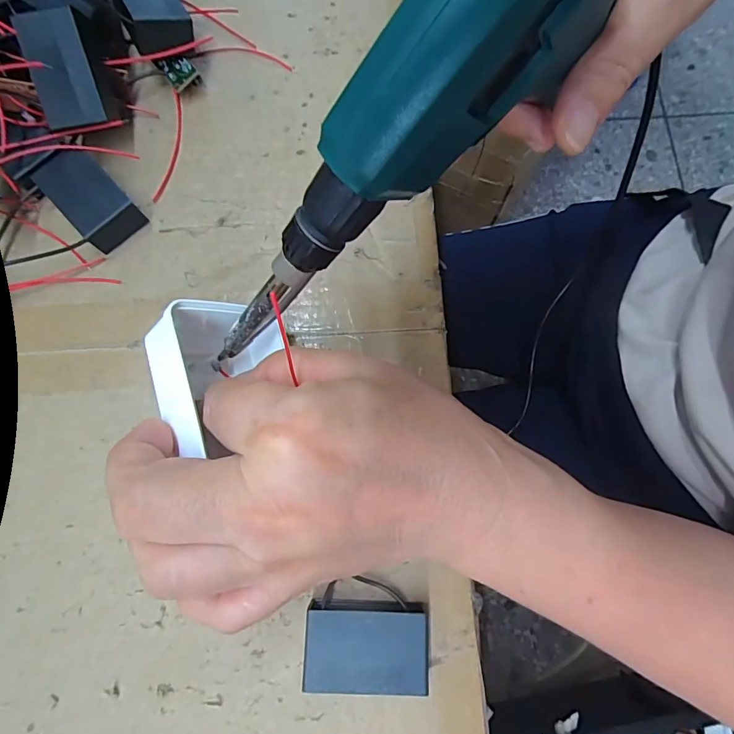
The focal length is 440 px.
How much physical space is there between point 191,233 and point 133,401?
0.299 feet

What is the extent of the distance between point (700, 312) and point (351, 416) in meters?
0.253

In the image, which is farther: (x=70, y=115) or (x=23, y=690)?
(x=70, y=115)

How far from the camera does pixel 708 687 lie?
16.8 centimetres

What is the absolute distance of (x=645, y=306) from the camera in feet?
0.988

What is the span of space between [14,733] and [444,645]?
0.581 feet

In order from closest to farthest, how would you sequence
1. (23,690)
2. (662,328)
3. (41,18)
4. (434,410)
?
(434,410)
(23,690)
(41,18)
(662,328)

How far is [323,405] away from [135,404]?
0.124 metres

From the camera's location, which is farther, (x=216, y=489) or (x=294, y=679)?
(x=294, y=679)

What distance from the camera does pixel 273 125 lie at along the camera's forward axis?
9.60 inches

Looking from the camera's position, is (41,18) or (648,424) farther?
(648,424)

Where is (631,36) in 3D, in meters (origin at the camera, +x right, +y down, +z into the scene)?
(0.084, -0.105, 0.139)

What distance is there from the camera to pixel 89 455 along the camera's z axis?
201 mm

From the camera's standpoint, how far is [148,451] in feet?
0.456

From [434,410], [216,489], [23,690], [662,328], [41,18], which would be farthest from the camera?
[662,328]

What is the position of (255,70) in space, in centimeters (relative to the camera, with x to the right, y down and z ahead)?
(-6.4, -17.0, 25.1)

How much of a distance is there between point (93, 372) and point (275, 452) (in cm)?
14.0

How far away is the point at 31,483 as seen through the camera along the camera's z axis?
199mm

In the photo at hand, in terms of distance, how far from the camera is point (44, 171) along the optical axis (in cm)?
21.5

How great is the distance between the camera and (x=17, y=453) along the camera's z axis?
0.202 m

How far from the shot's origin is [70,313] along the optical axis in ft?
0.714

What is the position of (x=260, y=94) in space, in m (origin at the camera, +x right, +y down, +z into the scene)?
(-0.060, -0.154, 0.248)
